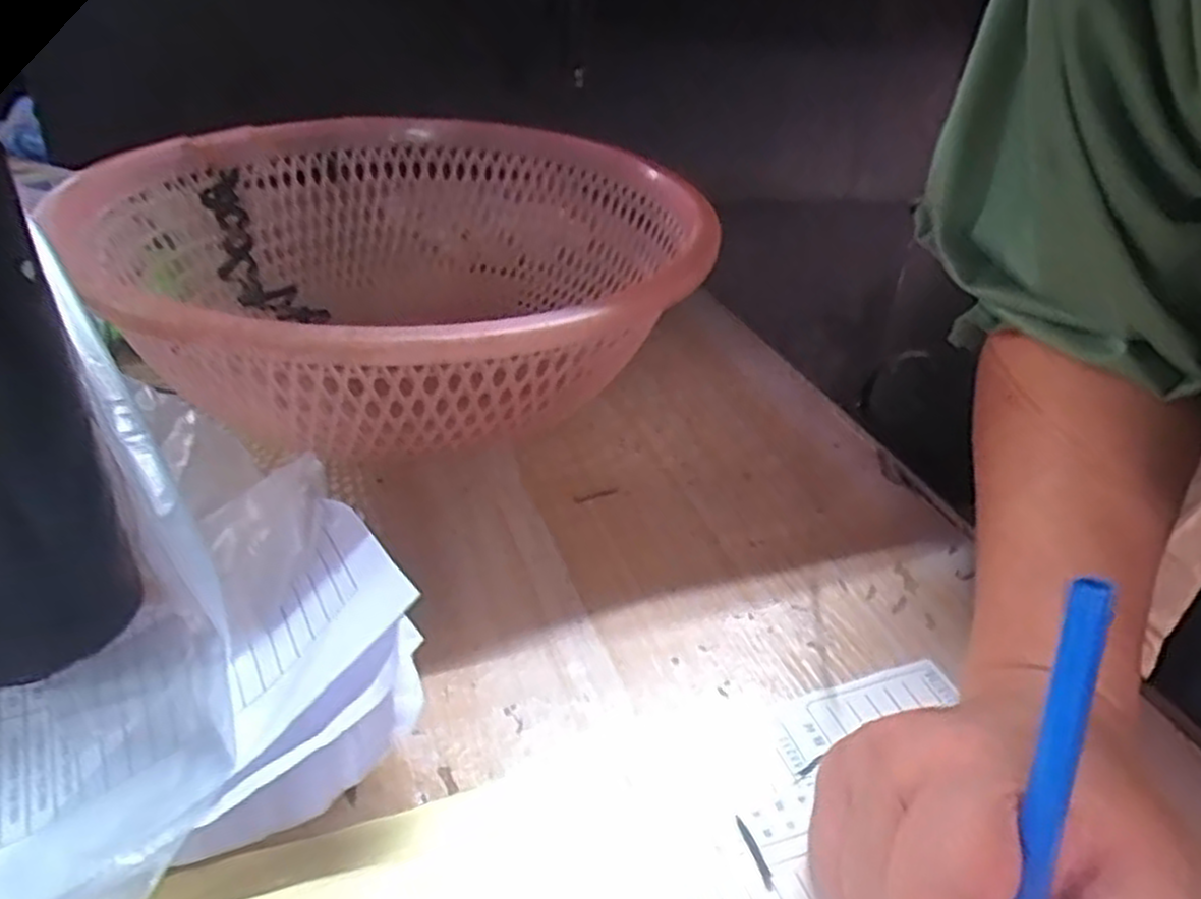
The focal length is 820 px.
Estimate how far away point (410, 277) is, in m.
0.392
